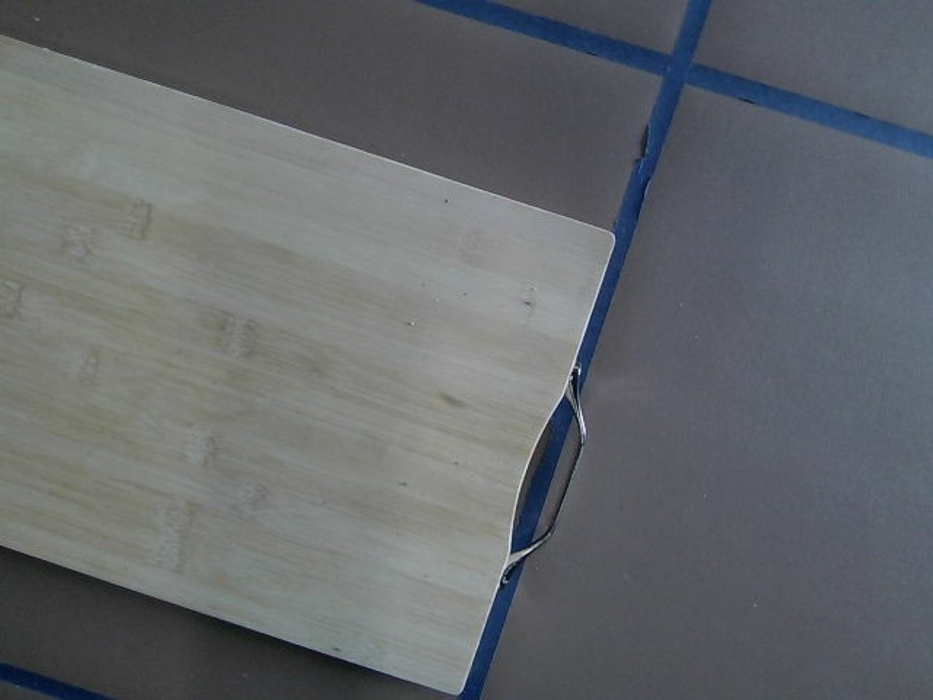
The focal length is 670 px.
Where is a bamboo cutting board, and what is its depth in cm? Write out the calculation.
Position in the image: (289, 346)
Endpoints: (158, 596), (308, 135)
Apparent size = sqrt((308 - 158)^2 + (596 - 135)^2) = 485 px
Real size ≈ 24.1 cm
Depth = focal length * real size / apparent size = 670 * 24.1 / 485 = 33.3 cm
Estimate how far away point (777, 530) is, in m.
0.34
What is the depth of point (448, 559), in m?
0.33
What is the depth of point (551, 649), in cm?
34.5
